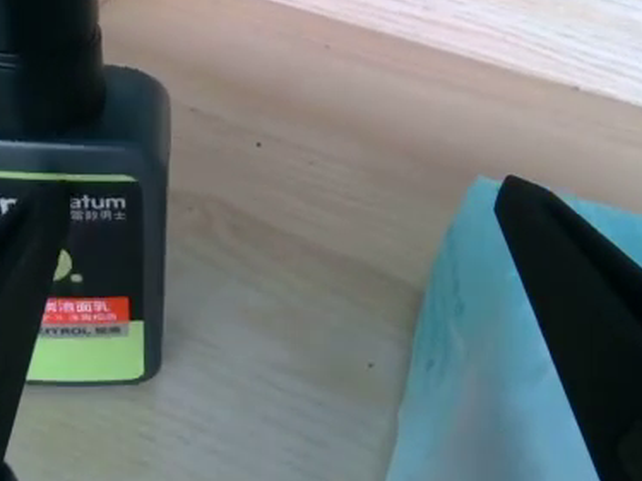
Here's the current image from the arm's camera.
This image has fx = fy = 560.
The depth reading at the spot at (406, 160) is 295 millimeters.
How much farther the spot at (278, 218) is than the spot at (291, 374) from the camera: 49 millimeters.
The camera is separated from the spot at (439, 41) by 387 millimeters.
